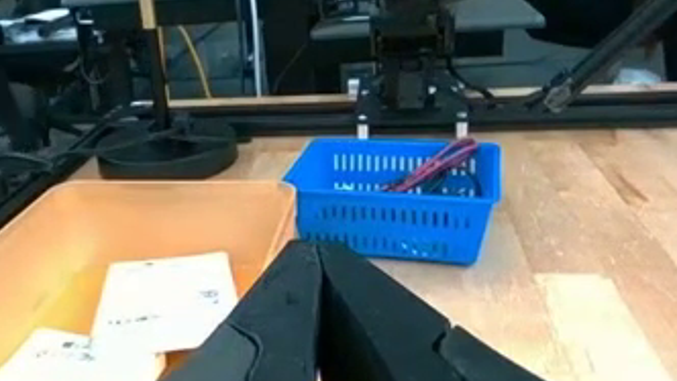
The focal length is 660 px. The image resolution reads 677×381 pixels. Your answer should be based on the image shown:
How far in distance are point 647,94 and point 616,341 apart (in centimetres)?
47.4

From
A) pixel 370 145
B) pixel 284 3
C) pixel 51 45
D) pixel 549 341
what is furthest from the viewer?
pixel 51 45

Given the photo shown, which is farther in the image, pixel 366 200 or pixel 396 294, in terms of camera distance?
pixel 366 200

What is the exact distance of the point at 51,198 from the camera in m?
0.46

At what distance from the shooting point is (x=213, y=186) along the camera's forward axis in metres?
0.47

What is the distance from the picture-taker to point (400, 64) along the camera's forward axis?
0.74 m

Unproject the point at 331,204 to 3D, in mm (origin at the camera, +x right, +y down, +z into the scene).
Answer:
(-7, 10, 479)

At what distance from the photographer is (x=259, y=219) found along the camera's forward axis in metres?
0.47

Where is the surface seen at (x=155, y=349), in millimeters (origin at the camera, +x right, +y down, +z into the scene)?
(-103, 89, 363)

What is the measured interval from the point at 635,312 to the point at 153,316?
290 mm

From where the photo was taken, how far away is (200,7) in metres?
1.06

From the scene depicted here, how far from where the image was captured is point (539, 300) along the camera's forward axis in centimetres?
44.7

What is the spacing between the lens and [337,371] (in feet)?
0.29

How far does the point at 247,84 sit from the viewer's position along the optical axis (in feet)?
3.68

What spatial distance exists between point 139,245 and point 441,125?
0.39m

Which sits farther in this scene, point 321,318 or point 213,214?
point 213,214

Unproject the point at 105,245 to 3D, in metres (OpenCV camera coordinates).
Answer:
(-0.180, 0.043, 0.491)

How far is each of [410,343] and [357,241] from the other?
0.42 metres

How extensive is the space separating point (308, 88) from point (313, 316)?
3.484ft

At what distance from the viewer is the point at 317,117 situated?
2.598ft

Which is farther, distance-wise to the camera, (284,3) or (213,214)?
(284,3)

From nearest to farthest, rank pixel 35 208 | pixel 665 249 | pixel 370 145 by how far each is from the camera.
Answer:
pixel 35 208
pixel 665 249
pixel 370 145

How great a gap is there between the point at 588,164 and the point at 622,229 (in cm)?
14.0
